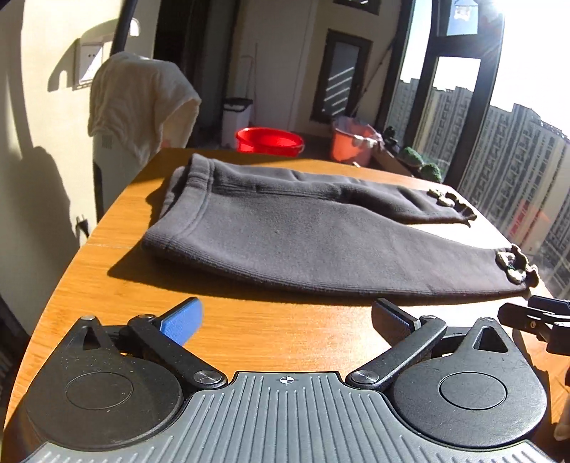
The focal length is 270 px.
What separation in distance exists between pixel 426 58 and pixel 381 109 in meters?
0.85

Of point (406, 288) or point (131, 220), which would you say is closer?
point (406, 288)

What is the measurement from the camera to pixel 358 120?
2166mm

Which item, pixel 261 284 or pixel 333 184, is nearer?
pixel 261 284

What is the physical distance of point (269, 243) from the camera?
0.23m

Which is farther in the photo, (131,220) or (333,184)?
(333,184)

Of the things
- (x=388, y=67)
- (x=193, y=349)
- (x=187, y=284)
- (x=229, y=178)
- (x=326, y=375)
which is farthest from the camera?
(x=388, y=67)

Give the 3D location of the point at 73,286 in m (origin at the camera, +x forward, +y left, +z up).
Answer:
(0.152, 0.161, -0.038)

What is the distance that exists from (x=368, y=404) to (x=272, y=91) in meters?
2.53

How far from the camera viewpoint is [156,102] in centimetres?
34.3

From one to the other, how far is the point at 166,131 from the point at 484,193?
54.73 inches

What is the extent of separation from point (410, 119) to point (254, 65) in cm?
141.7

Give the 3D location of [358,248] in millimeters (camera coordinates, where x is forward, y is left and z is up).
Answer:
(242, -67, -11)

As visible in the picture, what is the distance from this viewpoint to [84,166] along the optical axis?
1.656 feet

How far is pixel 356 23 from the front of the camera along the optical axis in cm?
182.4

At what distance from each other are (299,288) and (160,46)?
6.164 ft

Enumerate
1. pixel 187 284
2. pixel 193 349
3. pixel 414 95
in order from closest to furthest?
pixel 193 349
pixel 187 284
pixel 414 95

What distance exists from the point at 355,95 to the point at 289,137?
4.545ft

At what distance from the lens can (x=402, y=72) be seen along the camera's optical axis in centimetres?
201.7

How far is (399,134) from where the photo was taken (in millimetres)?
2044

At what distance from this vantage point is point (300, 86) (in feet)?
7.17

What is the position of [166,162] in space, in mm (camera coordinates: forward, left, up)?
(351, 174, 106)

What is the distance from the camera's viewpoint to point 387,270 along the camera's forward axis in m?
0.22
